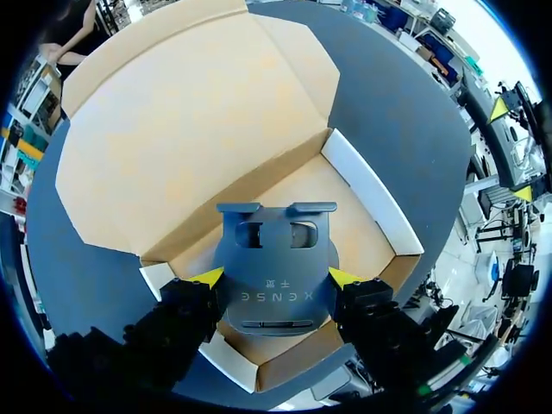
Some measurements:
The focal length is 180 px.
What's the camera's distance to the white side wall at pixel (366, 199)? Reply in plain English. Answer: Approximately 15.7cm.
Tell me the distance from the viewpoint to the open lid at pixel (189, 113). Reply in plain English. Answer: Somewhere near 9.9cm.
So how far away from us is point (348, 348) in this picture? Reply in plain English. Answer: It's 13.6cm away.
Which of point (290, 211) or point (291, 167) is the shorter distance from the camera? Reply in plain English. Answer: Point (290, 211).
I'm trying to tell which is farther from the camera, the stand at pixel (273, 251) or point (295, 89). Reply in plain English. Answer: Point (295, 89) is deeper.
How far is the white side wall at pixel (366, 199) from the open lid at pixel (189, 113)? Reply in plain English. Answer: Estimated: 16.2cm.
